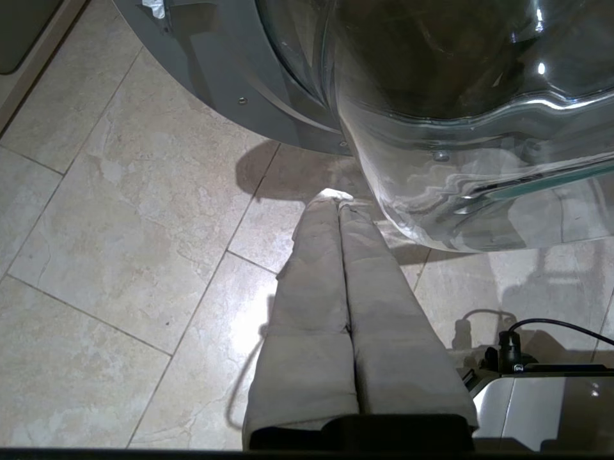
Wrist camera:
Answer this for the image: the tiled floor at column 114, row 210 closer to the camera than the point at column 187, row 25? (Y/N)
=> N
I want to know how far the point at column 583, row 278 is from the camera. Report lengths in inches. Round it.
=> approx. 30 in
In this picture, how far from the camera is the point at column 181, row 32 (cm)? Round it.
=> approx. 23 cm
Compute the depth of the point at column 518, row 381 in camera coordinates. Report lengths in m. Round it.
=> approx. 0.47 m
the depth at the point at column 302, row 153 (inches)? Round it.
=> approx. 31 in
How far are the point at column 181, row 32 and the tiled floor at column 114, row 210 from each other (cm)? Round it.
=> approx. 58 cm
